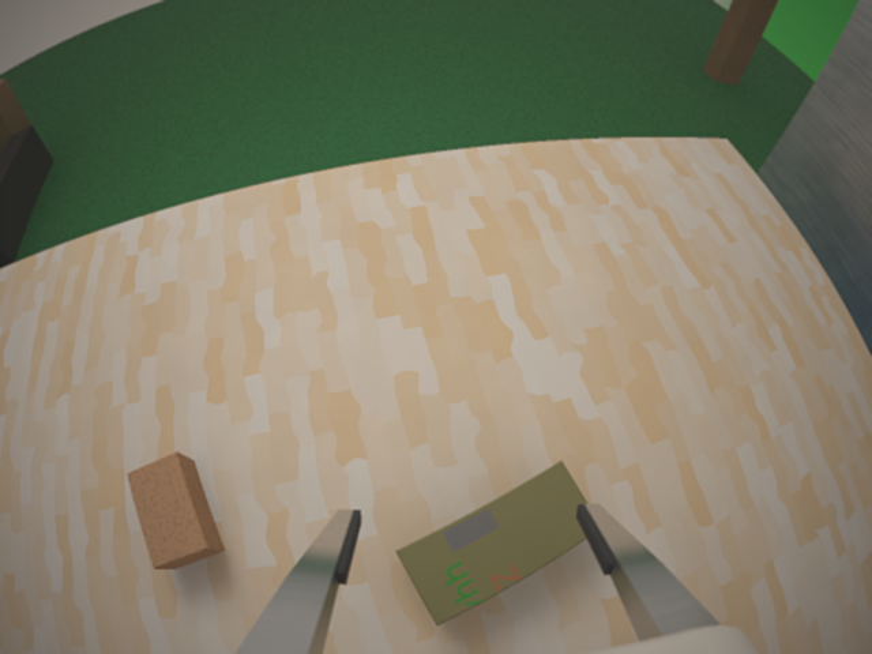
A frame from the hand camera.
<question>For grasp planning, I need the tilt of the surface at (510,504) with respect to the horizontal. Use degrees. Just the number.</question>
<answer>0</answer>
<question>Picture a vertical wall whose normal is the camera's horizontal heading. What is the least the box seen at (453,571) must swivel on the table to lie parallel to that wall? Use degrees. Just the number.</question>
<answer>28</answer>
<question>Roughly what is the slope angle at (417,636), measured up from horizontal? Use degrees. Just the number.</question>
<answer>0</answer>
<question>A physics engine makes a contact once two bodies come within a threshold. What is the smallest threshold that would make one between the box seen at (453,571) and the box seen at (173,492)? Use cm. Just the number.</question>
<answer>9.0</answer>
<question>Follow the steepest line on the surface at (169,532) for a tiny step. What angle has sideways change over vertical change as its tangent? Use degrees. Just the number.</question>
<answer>90</answer>
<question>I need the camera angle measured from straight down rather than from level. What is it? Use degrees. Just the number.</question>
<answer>29</answer>
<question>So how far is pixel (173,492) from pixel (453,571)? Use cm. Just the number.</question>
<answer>13.9</answer>
